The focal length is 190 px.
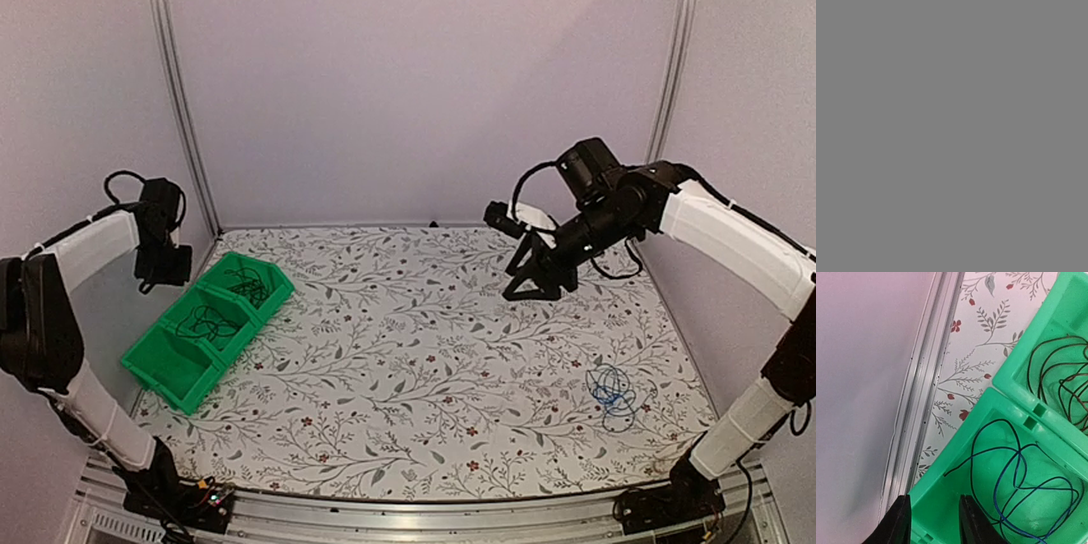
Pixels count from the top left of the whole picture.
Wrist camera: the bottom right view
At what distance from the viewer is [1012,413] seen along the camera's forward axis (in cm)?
11.5

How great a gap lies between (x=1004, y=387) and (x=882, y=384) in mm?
158

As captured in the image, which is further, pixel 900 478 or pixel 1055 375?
pixel 900 478

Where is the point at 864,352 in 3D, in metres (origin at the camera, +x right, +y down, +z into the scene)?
(-0.087, -0.056, 0.175)

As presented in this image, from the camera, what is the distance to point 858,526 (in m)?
0.23

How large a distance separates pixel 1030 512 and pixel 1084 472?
10.7 cm

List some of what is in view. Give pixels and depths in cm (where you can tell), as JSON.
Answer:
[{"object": "brown cable", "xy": [1072, 382]}, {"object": "metal rail", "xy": [919, 397], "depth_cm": 23.8}]

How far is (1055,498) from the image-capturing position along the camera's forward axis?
17.4cm

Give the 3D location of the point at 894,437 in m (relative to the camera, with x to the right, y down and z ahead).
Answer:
(-0.084, 0.043, 0.274)

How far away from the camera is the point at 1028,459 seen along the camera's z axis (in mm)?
183

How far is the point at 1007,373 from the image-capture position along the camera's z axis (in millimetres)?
114

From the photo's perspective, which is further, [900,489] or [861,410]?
[900,489]

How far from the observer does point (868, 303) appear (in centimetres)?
15.7

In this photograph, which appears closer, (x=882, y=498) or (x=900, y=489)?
(x=900, y=489)

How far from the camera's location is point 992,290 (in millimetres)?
195

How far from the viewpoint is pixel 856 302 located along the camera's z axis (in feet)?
0.47

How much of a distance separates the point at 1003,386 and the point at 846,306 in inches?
5.63

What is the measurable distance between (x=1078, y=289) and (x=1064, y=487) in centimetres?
18.6
